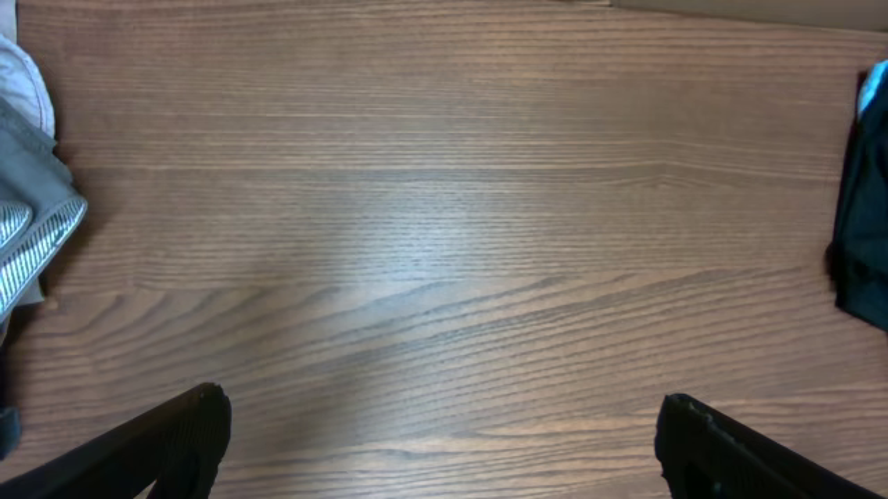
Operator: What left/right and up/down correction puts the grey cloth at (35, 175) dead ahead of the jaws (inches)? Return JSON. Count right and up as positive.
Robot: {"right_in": -8.9, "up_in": 0.1}
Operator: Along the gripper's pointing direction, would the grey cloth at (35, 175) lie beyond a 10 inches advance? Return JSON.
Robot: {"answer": false}
